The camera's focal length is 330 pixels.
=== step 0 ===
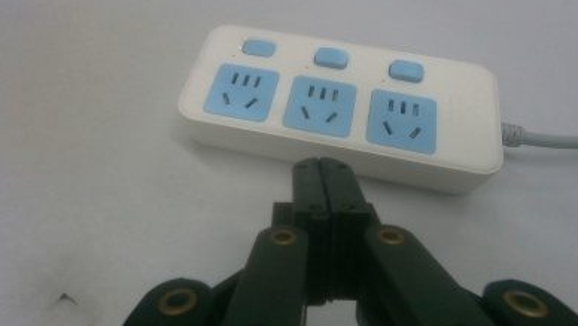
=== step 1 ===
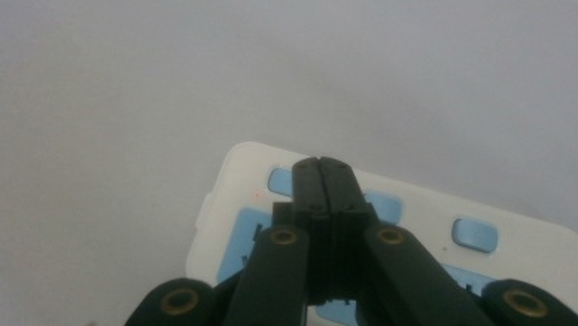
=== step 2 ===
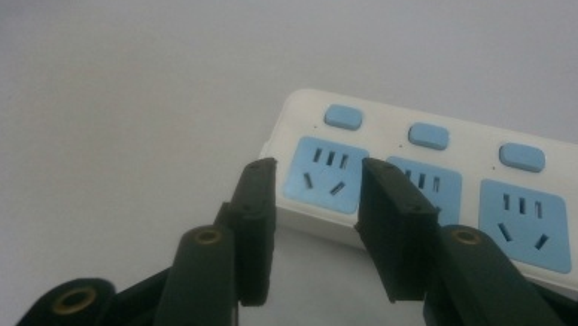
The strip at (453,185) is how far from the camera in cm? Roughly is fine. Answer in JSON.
{"result_cm": 14}
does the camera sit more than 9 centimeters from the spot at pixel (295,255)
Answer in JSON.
{"result": true}
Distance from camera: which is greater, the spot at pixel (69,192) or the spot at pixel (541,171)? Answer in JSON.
{"result": "spot at pixel (69,192)"}
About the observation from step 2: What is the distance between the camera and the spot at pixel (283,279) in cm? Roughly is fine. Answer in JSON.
{"result_cm": 16}
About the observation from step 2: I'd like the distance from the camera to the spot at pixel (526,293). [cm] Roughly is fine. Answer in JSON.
{"result_cm": 5}
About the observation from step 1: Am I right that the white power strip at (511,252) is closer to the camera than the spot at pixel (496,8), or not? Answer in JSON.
{"result": true}
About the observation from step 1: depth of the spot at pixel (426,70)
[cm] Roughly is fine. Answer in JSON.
{"result_cm": 20}
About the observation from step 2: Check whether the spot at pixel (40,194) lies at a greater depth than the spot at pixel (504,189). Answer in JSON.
{"result": true}
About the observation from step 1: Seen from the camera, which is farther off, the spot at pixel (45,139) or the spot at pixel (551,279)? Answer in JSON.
{"result": "spot at pixel (45,139)"}
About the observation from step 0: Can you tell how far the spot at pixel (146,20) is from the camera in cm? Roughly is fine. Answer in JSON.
{"result_cm": 24}
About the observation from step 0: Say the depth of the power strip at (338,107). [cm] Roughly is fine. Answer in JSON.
{"result_cm": 17}
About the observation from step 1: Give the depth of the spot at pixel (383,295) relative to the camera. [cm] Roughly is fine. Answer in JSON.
{"result_cm": 6}
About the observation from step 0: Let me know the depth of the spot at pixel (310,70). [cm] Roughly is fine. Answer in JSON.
{"result_cm": 18}
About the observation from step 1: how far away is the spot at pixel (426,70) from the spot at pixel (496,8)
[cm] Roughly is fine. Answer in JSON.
{"result_cm": 8}
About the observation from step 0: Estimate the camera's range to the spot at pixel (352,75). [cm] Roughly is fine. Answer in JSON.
{"result_cm": 18}
